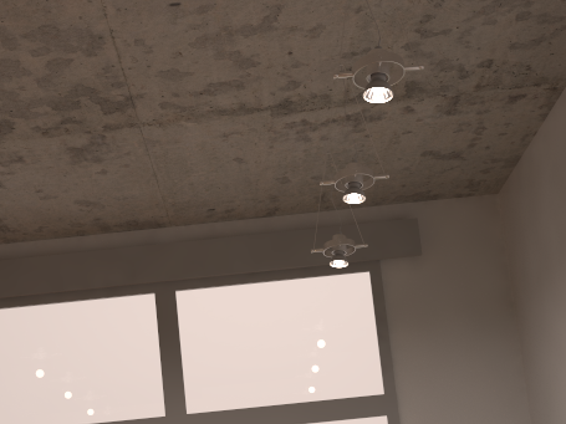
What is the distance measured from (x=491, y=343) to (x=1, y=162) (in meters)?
2.37

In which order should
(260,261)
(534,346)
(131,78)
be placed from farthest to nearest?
(260,261) > (534,346) > (131,78)

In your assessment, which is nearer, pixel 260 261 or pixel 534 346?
pixel 534 346

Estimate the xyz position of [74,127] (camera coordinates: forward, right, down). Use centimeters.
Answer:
(401, -75, -30)

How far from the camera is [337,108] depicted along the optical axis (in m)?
4.13

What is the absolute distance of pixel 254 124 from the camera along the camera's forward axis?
165 inches

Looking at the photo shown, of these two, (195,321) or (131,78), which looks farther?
(195,321)

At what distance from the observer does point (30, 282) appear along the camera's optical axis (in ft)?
16.8

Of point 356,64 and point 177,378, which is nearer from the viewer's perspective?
point 356,64

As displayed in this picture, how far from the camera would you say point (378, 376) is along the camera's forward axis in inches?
199

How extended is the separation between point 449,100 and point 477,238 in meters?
1.26

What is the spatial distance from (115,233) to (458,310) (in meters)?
1.67

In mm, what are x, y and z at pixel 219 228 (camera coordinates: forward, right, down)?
(5276, -303, 80)

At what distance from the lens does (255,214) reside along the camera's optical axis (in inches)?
206

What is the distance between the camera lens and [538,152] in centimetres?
460

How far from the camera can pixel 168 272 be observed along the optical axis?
5155 mm

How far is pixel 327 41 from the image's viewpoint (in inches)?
142

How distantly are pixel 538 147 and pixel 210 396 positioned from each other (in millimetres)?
1813

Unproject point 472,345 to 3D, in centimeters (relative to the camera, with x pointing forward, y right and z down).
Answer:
(511, 88, 62)

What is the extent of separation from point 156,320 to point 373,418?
1.12 metres

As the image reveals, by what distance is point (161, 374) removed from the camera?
5.05 m

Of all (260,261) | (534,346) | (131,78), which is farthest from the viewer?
(260,261)

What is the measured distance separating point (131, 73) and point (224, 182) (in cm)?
117
